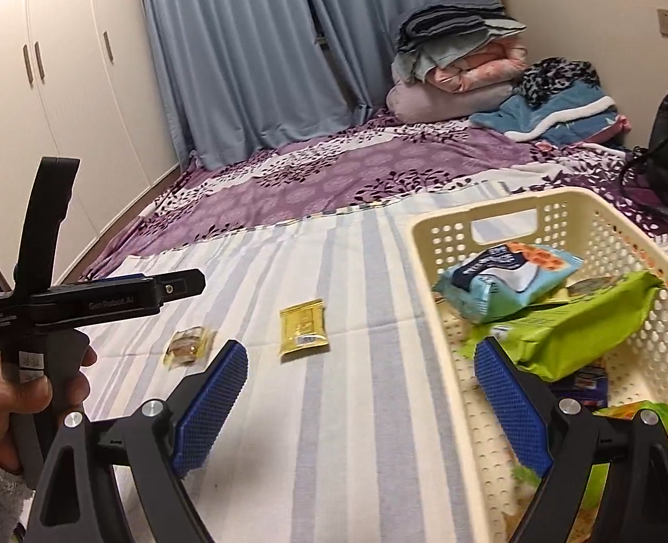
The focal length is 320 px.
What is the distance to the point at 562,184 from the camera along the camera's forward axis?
60.2cm

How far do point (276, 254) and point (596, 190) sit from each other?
28.97 inches

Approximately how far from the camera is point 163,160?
4.547 feet

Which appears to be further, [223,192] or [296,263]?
[223,192]

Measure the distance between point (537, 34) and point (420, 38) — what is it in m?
0.635

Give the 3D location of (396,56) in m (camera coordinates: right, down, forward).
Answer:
(0.285, -1.044, 1.252)

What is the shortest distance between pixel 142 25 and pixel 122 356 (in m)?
1.697

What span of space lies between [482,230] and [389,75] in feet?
4.446

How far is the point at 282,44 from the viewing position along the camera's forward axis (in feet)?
3.966

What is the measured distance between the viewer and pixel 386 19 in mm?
1228

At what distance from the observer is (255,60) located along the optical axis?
126.8 centimetres

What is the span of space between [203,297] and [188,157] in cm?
136.1

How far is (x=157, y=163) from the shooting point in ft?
4.387

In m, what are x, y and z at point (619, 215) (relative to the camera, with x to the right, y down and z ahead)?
(0.238, -0.044, 0.181)

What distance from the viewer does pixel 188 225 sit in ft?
3.287

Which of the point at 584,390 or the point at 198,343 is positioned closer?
the point at 584,390

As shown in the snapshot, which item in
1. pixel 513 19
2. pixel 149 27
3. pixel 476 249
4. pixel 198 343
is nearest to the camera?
pixel 476 249

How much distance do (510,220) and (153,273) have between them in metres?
0.838

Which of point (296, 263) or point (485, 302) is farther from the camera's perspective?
point (296, 263)

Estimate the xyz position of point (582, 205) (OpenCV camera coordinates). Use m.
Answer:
(0.237, -0.061, 0.229)

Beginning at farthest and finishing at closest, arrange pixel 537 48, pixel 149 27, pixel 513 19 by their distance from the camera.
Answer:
pixel 149 27, pixel 537 48, pixel 513 19

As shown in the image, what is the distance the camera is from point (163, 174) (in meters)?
1.391

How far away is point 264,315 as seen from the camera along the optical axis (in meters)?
0.391
